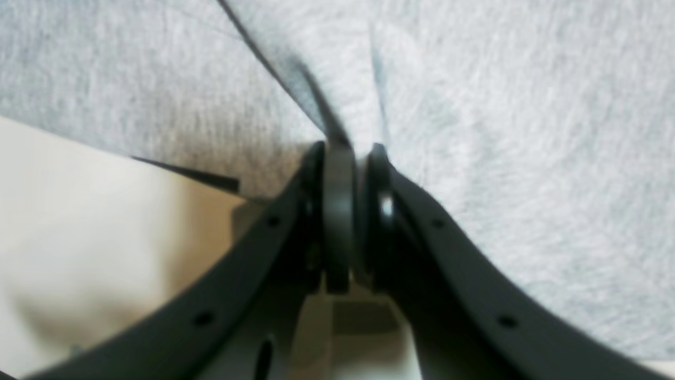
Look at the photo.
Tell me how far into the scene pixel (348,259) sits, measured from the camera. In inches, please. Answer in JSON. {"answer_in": 3.7}
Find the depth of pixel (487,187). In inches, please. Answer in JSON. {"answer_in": 4.8}
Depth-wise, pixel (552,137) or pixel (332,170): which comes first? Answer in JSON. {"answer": "pixel (332,170)"}
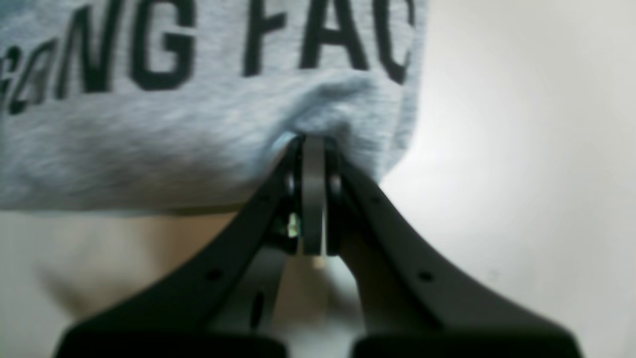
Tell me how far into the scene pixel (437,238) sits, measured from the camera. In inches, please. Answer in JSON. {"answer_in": 5.4}
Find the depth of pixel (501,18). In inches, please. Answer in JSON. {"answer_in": 5.2}
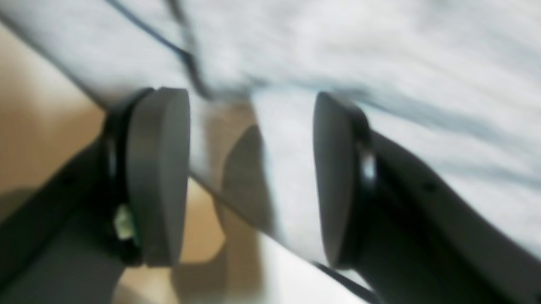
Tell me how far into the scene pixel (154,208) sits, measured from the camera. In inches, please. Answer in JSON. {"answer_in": 3.4}
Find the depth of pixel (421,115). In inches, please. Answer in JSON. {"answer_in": 6.4}
